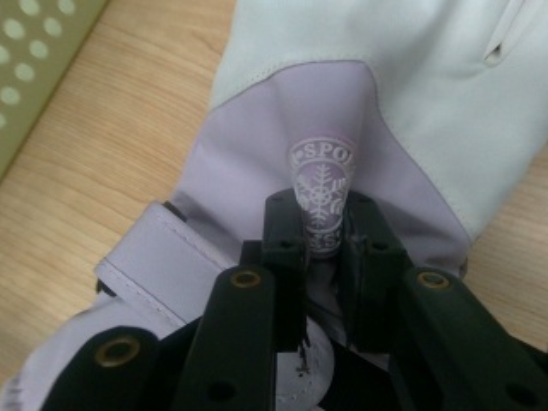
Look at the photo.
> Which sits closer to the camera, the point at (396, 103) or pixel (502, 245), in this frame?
The point at (396, 103).
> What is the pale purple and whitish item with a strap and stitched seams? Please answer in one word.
Glove
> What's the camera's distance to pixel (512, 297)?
14.1 cm.
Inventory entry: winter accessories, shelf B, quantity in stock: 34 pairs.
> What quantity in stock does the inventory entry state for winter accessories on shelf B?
The inventory entry states a quantity of 34 pairs in stock.
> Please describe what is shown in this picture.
A black robotic gripper is holding a pale lavender and light-coloured glove with a snowflake emblem above a wood-grain surface, with part of a green perforated object visible in the upper left corner.
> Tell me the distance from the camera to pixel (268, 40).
8.7 cm.
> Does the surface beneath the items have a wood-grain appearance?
Yes, the surface beneath the items has a wood-grain appearance.
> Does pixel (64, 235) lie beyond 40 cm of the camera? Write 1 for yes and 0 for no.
0
